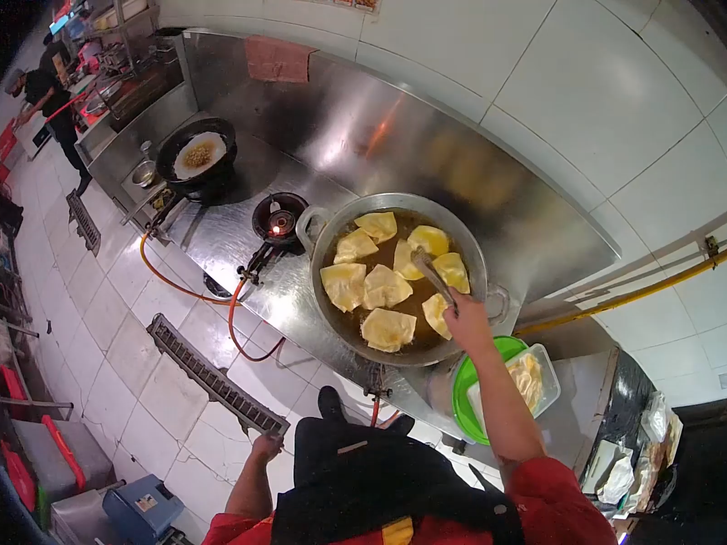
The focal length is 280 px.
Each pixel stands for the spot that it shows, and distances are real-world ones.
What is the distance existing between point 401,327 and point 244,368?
113.8cm

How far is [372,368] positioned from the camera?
822 mm

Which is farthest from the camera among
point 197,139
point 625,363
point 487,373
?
point 197,139

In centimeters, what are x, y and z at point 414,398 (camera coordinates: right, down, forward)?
(16.1, 41.1, 83.7)

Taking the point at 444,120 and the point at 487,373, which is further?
the point at 444,120

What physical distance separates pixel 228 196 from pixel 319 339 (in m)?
0.646

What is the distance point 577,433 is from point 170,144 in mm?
1981

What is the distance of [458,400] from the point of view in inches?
23.42

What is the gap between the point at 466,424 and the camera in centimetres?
57.5

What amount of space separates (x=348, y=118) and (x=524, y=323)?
4.075 feet

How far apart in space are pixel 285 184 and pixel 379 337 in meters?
0.759

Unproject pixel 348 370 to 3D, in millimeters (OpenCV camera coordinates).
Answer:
(-49, 311, 850)

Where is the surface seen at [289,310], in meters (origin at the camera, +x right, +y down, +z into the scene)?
(-0.236, 0.121, 0.869)

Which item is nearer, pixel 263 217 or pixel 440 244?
pixel 440 244

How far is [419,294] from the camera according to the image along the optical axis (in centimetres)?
71.6

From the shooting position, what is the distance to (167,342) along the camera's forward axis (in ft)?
4.669

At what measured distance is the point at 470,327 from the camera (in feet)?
1.625

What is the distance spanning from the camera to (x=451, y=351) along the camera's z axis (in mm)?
647

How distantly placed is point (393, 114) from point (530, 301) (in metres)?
0.986

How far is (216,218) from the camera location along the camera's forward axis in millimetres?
952

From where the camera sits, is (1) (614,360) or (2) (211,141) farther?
(2) (211,141)

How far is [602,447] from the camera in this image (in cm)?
52.6

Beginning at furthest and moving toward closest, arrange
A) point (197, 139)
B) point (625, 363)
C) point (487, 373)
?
1. point (197, 139)
2. point (625, 363)
3. point (487, 373)
